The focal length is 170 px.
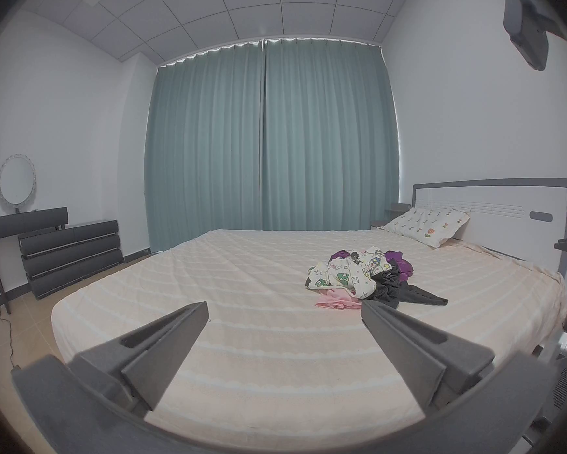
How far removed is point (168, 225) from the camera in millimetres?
1955

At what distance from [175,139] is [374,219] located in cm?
268.0

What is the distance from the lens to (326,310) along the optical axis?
42.0 centimetres

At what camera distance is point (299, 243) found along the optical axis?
1097 mm

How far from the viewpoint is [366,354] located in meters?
0.263

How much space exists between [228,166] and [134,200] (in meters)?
1.373

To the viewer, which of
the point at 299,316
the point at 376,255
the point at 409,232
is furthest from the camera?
the point at 409,232

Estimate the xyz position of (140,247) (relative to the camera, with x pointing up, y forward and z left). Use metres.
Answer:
(-0.291, 1.853, 1.934)

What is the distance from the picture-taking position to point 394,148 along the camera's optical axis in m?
1.670

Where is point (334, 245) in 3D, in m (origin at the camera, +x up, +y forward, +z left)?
(-0.119, 1.029, -0.320)

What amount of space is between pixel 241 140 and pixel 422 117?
6.288ft

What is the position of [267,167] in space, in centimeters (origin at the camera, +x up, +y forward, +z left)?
(65.7, 178.5, 17.5)

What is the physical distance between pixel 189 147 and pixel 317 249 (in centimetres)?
193.3

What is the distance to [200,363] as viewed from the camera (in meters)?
0.238

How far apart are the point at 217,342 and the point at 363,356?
0.292 meters

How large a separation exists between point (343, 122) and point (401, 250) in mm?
1539

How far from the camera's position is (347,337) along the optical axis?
316mm

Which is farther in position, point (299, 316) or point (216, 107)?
point (216, 107)

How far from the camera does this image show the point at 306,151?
5.703ft

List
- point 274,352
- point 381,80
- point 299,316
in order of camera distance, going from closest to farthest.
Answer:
point 274,352, point 299,316, point 381,80

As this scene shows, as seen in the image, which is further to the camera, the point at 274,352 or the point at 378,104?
the point at 378,104

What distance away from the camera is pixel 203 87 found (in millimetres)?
1651

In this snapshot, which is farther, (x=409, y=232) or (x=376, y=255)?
(x=409, y=232)
